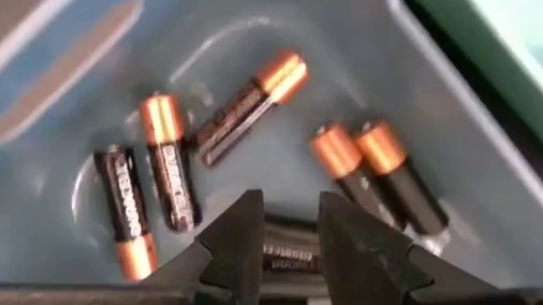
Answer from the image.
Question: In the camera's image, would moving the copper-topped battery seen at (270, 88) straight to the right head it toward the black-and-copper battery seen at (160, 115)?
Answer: No

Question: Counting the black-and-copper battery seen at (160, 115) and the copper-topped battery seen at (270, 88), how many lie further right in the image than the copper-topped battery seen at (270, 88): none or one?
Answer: None

